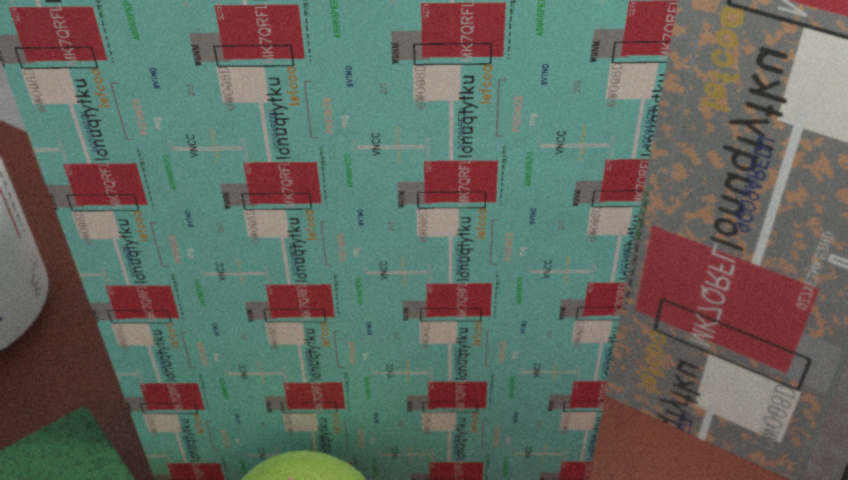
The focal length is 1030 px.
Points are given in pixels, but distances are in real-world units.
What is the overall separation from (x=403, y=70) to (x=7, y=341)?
29.4 centimetres

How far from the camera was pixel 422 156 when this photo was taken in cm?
30.9

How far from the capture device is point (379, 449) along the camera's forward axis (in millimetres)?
421

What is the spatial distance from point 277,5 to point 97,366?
0.27m

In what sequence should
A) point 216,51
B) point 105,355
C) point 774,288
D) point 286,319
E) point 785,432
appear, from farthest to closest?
point 785,432, point 774,288, point 105,355, point 286,319, point 216,51

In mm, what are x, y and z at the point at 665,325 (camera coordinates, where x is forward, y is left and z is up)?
(647, -152, -54)

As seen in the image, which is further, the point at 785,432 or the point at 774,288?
the point at 785,432

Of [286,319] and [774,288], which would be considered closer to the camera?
[286,319]

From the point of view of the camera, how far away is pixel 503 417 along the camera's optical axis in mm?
405

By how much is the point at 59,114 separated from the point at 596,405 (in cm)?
22.4

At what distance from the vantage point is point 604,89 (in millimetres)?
292

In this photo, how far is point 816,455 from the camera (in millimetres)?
271

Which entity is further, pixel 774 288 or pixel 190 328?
pixel 774 288

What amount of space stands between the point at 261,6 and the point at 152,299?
12.8cm

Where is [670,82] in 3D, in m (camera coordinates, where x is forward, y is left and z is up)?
(0.531, -0.127, 0.081)

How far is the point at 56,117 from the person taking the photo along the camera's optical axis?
0.982 feet

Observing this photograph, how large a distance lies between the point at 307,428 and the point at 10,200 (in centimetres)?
18.1

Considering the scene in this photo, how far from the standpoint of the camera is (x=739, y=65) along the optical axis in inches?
19.81

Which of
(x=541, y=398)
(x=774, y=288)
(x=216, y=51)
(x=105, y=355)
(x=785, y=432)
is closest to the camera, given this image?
(x=216, y=51)

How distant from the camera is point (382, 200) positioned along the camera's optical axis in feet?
1.06

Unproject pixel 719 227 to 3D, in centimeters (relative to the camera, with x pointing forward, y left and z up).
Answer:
(57.4, -16.5, 0.7)

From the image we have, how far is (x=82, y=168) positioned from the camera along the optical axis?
0.31 meters

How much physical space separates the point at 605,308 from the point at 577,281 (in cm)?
1.8
